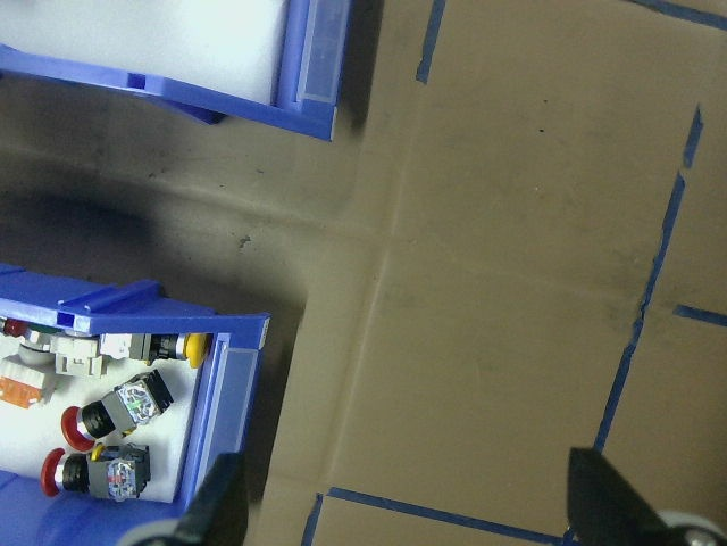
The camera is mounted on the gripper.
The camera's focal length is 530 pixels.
**Is pixel (550, 254) less than 700 millimetres away from where the picture was taken? (Y/N)**
Y

**How far is pixel (542, 408) from pixel (550, 254)? A rough figure will do.**
140 millimetres

**how far away is pixel (186, 257) from the camera in this shot
A rough figure will do.**
451 millimetres

